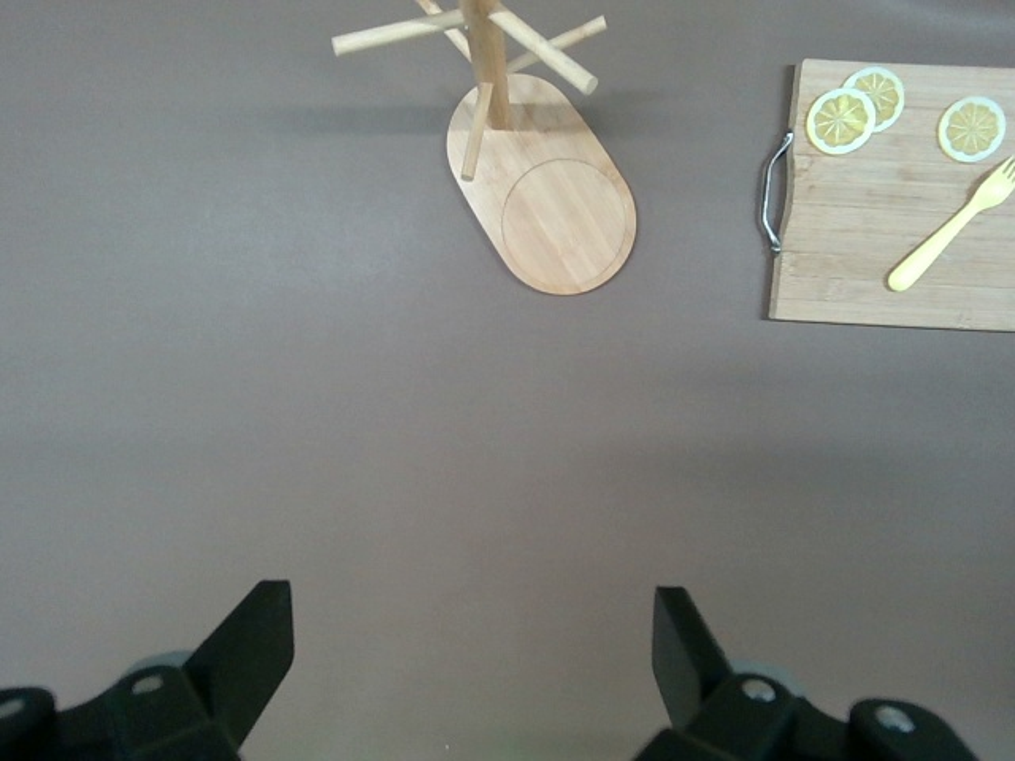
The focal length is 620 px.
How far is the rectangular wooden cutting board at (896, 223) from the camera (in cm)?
56.7
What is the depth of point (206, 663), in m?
0.115
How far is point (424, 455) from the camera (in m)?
0.635
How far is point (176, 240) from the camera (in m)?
0.607
